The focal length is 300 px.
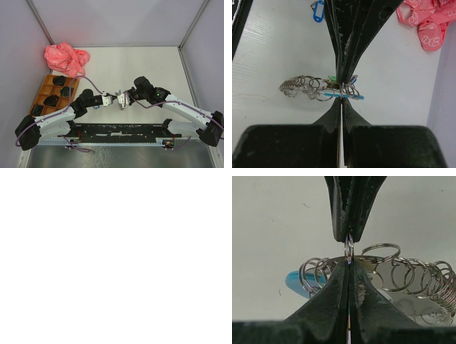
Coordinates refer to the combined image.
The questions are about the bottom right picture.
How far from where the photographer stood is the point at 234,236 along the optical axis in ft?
1.571

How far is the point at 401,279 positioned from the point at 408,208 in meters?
0.207

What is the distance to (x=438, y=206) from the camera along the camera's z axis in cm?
34.4

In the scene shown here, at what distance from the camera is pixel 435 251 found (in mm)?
323

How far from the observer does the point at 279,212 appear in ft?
1.499

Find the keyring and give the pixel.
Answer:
[418, 275]

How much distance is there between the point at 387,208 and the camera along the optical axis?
374 mm

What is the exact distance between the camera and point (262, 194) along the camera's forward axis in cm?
49.6

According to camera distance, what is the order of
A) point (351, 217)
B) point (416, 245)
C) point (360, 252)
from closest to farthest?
1. point (351, 217)
2. point (416, 245)
3. point (360, 252)

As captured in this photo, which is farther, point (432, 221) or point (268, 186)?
point (268, 186)

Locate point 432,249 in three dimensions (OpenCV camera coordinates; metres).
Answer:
(0.098, -0.012, 0.325)

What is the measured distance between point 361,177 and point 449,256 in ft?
0.731

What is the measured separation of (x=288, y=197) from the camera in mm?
464

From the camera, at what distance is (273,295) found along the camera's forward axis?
393 millimetres

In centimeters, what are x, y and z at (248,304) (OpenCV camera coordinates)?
(-12.7, 5.8, 40.5)

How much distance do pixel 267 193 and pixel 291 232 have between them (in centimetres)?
11.0

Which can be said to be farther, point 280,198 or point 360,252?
point 280,198

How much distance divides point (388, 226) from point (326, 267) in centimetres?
21.3
